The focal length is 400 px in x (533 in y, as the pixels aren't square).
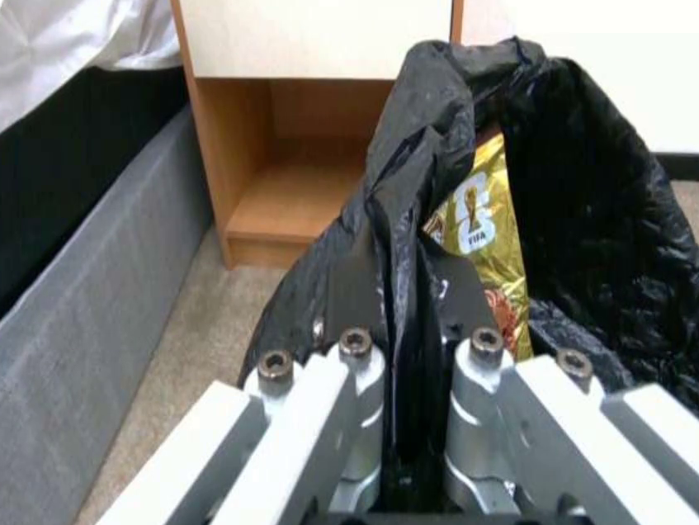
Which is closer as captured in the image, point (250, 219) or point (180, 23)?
point (180, 23)

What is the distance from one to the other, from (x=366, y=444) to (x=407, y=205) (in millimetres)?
54

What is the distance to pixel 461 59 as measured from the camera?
17.3 cm

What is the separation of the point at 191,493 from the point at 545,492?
2.53 inches

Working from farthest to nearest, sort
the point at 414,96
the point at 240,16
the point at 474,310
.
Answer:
the point at 240,16 > the point at 414,96 > the point at 474,310

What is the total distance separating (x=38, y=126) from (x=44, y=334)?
0.18 m

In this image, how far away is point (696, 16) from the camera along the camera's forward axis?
26.89 inches

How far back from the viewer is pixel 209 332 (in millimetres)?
649

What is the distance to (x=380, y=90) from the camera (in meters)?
0.86

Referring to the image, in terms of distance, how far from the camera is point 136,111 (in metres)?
0.62

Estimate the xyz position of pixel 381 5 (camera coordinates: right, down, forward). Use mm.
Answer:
(41, -243, 500)

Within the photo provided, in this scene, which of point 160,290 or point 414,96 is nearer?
point 414,96

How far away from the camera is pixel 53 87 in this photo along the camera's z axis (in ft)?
1.30

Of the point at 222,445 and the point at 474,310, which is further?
the point at 474,310

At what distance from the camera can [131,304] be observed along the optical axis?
1.850 feet

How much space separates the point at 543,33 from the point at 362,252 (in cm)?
80.6

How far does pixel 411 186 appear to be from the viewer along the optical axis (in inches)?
5.01

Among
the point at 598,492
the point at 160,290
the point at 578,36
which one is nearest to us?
the point at 598,492

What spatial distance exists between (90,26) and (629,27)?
2.775 ft

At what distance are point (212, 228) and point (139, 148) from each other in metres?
0.21

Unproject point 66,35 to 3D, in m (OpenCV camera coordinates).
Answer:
(-0.282, -0.170, 0.399)

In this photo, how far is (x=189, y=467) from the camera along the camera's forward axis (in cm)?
7.0

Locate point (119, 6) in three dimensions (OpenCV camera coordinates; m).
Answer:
(-0.248, -0.207, 0.430)
